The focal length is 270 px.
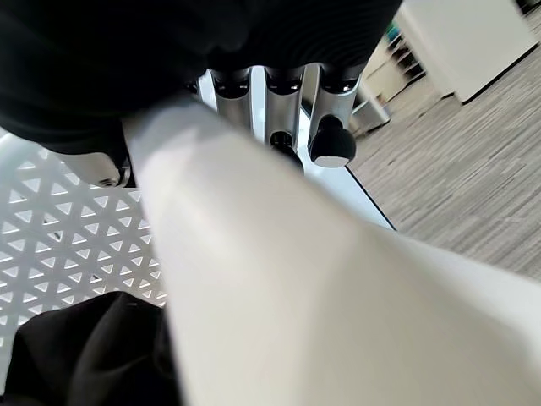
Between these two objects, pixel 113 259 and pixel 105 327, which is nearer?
pixel 105 327

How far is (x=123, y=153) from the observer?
0.096 m

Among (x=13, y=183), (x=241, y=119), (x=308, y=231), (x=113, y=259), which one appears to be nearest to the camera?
(x=308, y=231)

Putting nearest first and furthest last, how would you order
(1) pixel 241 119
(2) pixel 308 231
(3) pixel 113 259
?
1. (2) pixel 308 231
2. (1) pixel 241 119
3. (3) pixel 113 259

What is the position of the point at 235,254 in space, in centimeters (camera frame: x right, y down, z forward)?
(-0.6, 1.0, 6.8)

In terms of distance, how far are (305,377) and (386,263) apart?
32 mm

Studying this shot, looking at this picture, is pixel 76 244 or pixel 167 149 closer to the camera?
pixel 167 149

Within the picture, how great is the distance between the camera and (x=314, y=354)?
0.055 metres

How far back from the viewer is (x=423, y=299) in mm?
61

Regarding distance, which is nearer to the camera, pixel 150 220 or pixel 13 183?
pixel 150 220

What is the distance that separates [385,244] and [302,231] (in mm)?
21

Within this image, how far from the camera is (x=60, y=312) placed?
8.6cm

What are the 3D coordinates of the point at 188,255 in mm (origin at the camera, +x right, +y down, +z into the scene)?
(-19, 11, 73)

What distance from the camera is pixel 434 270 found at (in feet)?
0.225

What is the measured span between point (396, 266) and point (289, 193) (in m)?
0.031

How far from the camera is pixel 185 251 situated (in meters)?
0.073

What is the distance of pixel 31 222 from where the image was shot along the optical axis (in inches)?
7.32

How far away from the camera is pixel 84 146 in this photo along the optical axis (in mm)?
86

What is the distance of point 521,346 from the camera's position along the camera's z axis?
0.061 meters

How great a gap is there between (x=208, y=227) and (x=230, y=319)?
0.078ft

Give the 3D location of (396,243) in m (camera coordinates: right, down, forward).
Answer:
(0.035, 0.007, 0.069)

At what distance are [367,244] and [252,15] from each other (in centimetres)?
5.8

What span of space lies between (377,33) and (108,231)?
212mm
